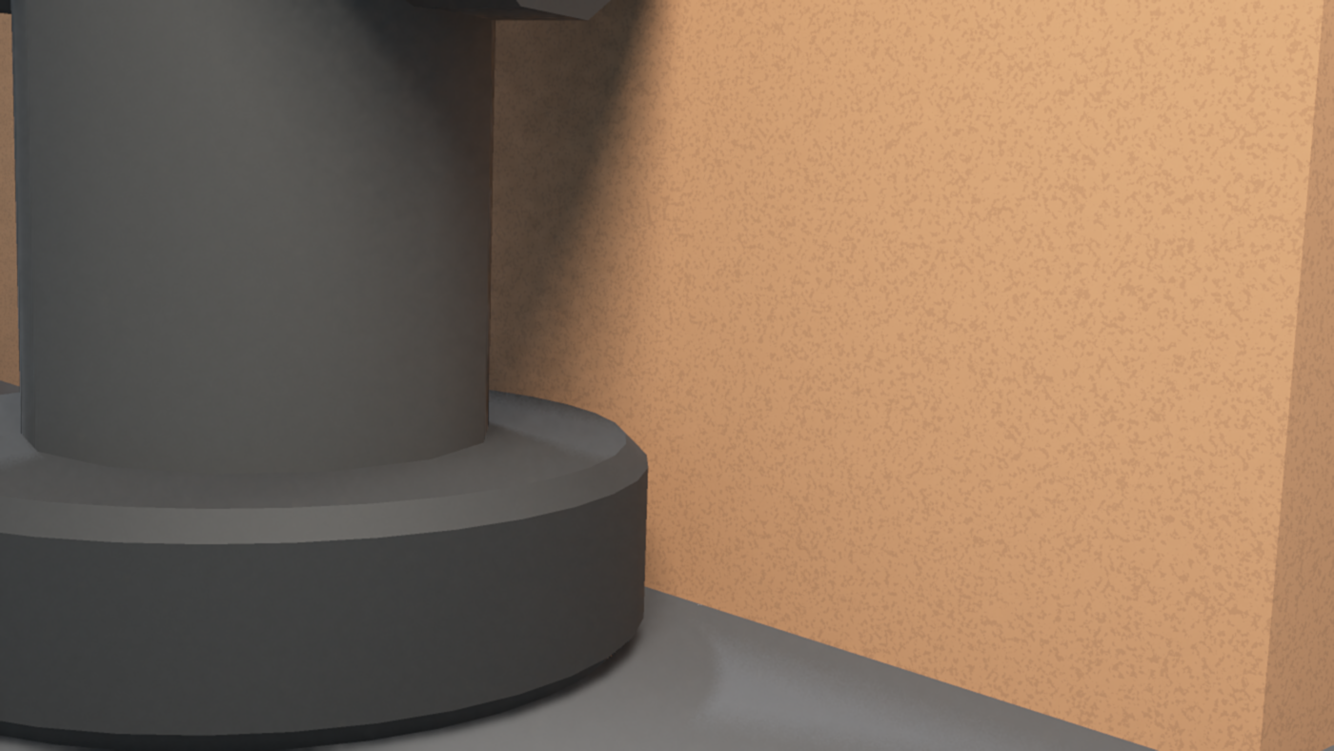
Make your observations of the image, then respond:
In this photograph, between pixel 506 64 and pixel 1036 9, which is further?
pixel 506 64

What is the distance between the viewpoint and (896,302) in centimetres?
27.6

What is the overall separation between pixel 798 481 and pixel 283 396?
9.4 centimetres

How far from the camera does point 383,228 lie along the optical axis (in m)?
0.256

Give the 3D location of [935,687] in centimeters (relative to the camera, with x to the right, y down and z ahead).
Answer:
(4.4, 5.1, 27.1)

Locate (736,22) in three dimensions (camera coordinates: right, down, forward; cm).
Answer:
(1.2, -6.4, 29.8)

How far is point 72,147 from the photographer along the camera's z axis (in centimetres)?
25.1

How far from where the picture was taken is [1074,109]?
0.248m

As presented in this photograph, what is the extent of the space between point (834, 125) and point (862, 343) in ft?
0.124

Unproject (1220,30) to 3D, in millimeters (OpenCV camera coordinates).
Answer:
(77, -48, 230)

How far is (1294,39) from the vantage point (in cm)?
22.2

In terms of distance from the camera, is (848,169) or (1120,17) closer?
(1120,17)

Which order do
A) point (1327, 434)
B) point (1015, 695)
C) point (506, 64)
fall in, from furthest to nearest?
point (506, 64)
point (1015, 695)
point (1327, 434)

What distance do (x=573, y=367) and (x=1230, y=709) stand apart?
0.151 meters

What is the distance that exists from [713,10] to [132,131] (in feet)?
0.357

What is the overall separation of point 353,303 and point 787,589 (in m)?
0.097

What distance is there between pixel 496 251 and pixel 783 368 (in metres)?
0.086

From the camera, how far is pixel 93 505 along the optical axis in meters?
0.228

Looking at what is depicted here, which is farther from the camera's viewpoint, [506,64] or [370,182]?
[506,64]

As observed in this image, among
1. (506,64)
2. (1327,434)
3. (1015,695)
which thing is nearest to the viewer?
(1327,434)

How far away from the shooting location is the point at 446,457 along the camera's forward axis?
26.9 cm

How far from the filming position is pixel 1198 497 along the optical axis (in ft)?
0.779

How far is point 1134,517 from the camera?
24.5cm
